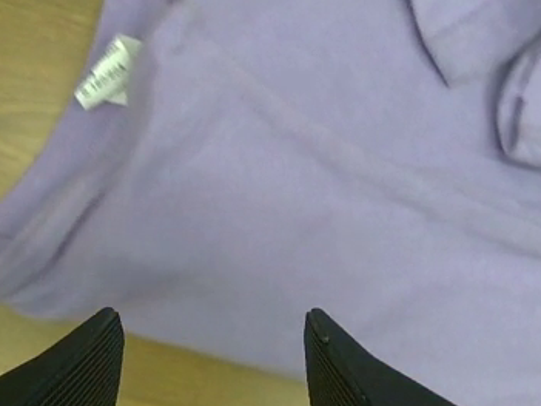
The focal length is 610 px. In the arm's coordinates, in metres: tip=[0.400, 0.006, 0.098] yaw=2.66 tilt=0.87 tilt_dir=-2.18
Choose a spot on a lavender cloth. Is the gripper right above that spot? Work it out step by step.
Lavender cloth: pixel (424, 113)
Where the gripper would land: (188, 285)
Gap right in the picture ≈ 0.095 m
Gap up in the picture ≈ 0.068 m
Picture right, in the arm's axes = (cos(yaw), sin(yaw)) = (cos(2.66), sin(2.66)) = (-0.886, 0.463)
Picture up, in the arm's axes = (-sin(yaw), cos(yaw)) = (-0.463, -0.886)
Move = gap right * picture right + gap up * picture up = 0.095 * (-0.886, 0.463) + 0.068 * (-0.463, -0.886) = (-0.116, -0.016) m
Target = tip + move = (0.400, 0.006) + (-0.116, -0.016) = (0.284, -0.010) m
Distance to move = sqrt((-0.116)^2 + (-0.016)^2) = 0.117 m
Lined up (within 0.02 m)? 0.117 >= 0.02, so no
